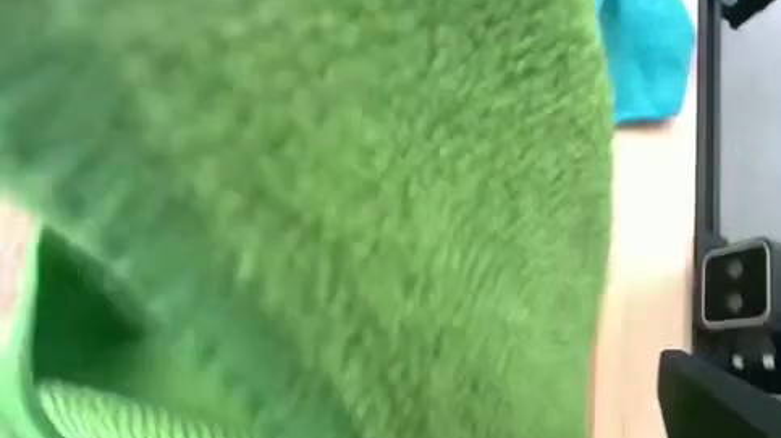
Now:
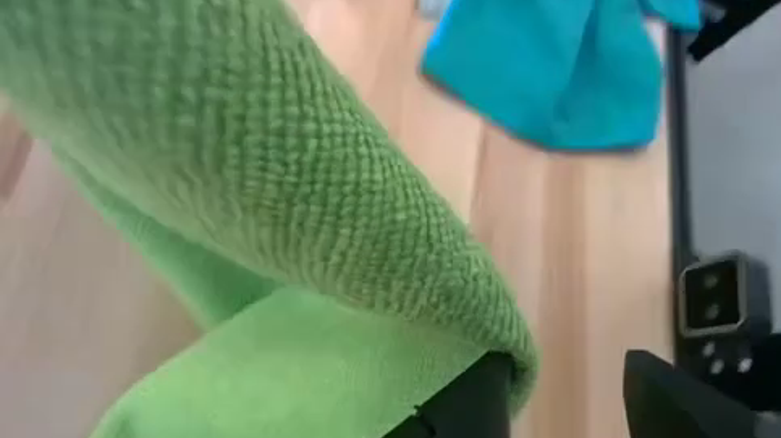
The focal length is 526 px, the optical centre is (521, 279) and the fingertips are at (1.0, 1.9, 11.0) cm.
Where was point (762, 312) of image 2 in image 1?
out of view
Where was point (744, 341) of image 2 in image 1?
[767, 335]
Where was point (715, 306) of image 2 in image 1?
[739, 297]
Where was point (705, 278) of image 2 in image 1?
[730, 267]
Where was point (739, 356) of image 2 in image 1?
[762, 351]
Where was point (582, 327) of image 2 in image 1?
[600, 318]
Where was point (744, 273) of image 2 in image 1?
[771, 263]
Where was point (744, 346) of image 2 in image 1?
[767, 340]
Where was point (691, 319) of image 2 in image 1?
[712, 310]
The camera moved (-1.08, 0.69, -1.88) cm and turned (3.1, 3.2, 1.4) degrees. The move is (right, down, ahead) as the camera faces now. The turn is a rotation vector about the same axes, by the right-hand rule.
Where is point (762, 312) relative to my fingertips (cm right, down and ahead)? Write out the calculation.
Match in image 1: out of view, so can't triangulate
Estimated depth ≈ 28.8 cm
Right of the camera = (x − centre x) × depth / focal length = (762 − 521) × 28.8 / 526 = 13.2 cm
Down from the camera = (y − centre y) × depth / focal length = (312 − 279) × 28.8 / 526 = 1.8 cm
From the fingertips = (right, down, depth) − fingertips = (13.2, 1.8, 28.8) − (1.0, 1.9, 11.0) = (12.2, -0.1, 17.8) cm
Between the fingers? no
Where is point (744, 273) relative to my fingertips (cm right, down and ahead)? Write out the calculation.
Match in image 1: (771, 263)
Lens distortion: small
With the camera's turn undone = (771, 263) rotated by (-3.1, -3.2, -1.4) degrees = (736, 286)
Shift in y = 286 − 273 = 13 px
Pixels from centre = 286 − 279 = 7 px
Depth = (focal length × move down − pixels from centre × move ahead) / shift = (526 × 0.69 − 7 × (-1.88)) / 13 = (362.94 − (-13.16)) / 13 = 376.1 / 13 = 28.9 cm
Right of the camera = (x − centre x) × depth / focal length = (744 − 521) × 28.9 / 526 = 12.3 cm
Down from the camera = (y − centre y) × depth / focal length = (273 − 279) × 28.9 / 526 = -0.3 cm
From the fingertips = (right, down, depth) − fingertips = (12.3, -0.3, 28.9) − (1.0, 1.9, 11.0) = (11.3, -2.2, 17.9) cm
Between the fingers? no
